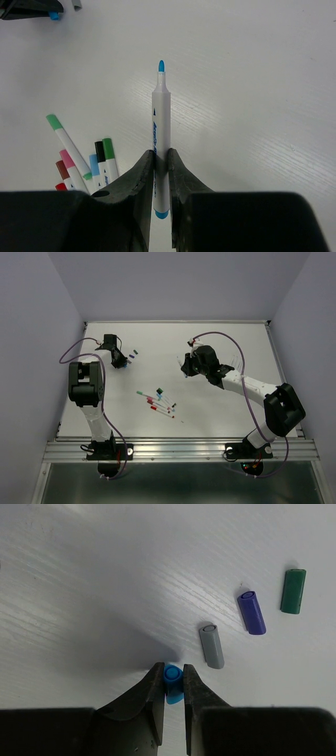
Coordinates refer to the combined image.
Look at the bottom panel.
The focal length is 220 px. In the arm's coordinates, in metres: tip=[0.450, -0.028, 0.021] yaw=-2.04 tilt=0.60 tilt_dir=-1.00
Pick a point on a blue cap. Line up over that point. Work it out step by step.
Blue cap: pixel (172, 672)
Spot straight below the gripper: (172, 665)
Gap right in the picture ≈ -0.006 m
Gap up in the picture ≈ 0.006 m (measured in the arm's xy plane; from this camera angle, the point appears below the landing spot)
Picture right, in the arm's axes = (cos(yaw), sin(yaw)) = (cos(-2.04), sin(-2.04)) = (-0.452, -0.892)
Picture up, in the arm's axes = (-sin(yaw), cos(yaw)) = (0.892, -0.452)
Move = gap right × picture right + gap up × picture up = -0.006 × (-0.452, -0.892) + 0.006 × (0.892, -0.452) = (0.008, 0.003) m
Goal = tip + move = (0.450, -0.028) + (0.008, 0.003) = (0.458, -0.025) m
Length of the move = √(0.008² + 0.003²) = 0.009 m
Lined up before the move (within 0.02 m)? 0.009 < 0.02, so yes
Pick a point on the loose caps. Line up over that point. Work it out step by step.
Loose caps: pixel (251, 612)
Spot straight below the gripper: (172, 665)
Gap right in the picture ≈ 0.053 m
Gap up in the picture ≈ 0.035 m
Picture right, in the arm's axes = (cos(yaw), sin(yaw)) = (cos(-2.04), sin(-2.04)) = (-0.452, -0.892)
Picture up, in the arm's axes = (-sin(yaw), cos(yaw)) = (0.892, -0.452)
Move = gap right × picture right + gap up × picture up = 0.053 × (-0.452, -0.892) + 0.035 × (0.892, -0.452) = (0.007, -0.063) m
Goal = tip + move = (0.450, -0.028) + (0.007, -0.063) = (0.457, -0.091) m
Length of the move = √(0.007² + (-0.063)²) = 0.063 m
Lined up before the move (within 0.02 m)? 0.063 ≥ 0.02, so no
